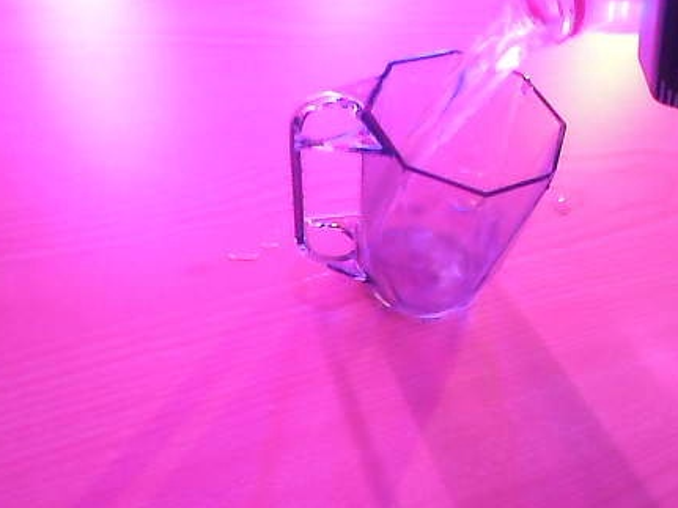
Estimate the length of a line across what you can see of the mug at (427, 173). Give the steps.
True size ≈ 9.8 cm
Endpoints: (310, 101), (518, 229)
Apparent size = √((518 - 310)² + (229 - 101)²) = 244 px
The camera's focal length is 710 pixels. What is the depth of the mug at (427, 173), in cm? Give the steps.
Distance = focal length × true size / apparent size = 710 × 9.8 / 244 = 28.5 cm
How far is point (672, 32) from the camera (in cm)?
24.4
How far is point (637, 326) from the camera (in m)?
0.374
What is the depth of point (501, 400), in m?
0.330
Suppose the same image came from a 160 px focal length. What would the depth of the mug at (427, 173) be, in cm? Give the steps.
Distance = focal length × true size / apparent size = 160 × 9.8 / 244 = 6.4 cm
